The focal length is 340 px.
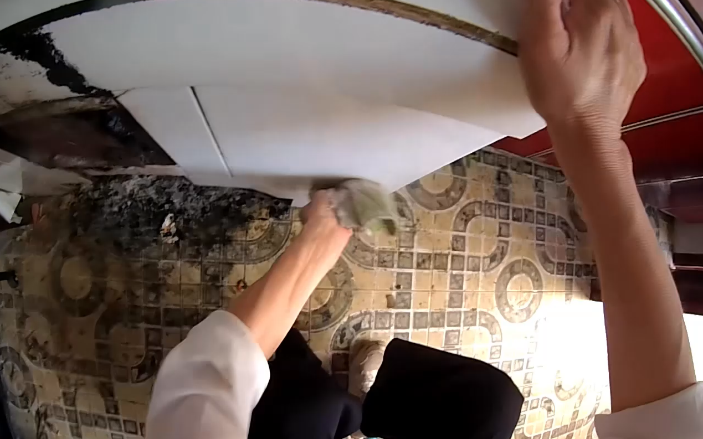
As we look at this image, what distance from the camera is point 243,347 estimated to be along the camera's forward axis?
11.12 inches

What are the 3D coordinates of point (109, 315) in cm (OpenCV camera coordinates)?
(-57.6, 19.9, 63.6)

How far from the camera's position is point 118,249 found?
0.66 m

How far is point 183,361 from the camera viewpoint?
25.5cm

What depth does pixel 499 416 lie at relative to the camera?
350mm

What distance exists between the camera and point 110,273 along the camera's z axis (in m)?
0.64

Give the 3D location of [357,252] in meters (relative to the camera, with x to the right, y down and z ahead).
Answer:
(0.015, 0.076, 0.796)

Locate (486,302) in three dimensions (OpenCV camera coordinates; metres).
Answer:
(0.375, 0.222, 0.872)

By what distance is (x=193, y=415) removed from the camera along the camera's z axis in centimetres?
22.4

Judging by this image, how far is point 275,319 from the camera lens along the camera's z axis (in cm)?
33.5

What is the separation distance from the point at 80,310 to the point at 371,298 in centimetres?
73.0

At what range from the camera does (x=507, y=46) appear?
14.5 centimetres

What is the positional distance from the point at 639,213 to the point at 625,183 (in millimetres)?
19

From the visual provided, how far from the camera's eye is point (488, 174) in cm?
91.2
